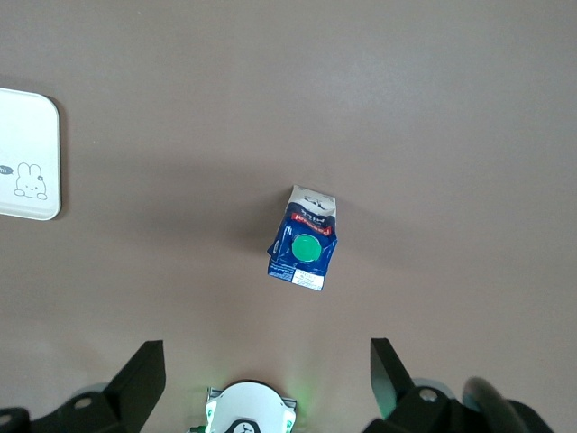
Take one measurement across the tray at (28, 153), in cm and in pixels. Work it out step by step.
Actual span ≈ 22.1 cm
Edge pixels: (31, 93), (31, 218)
Apparent span = 218 − 93 = 125 px
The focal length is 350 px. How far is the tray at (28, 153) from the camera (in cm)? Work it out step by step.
Depth = focal length × actual span / apparent span = 350 × 22.1 / 125 = 61.9 cm
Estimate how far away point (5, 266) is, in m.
0.672
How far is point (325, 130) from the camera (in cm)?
57.5
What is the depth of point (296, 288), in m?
0.655
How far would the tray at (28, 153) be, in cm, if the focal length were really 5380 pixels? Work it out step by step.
Depth = focal length × actual span / apparent span = 5380 × 22.1 / 125 = 951.2 cm
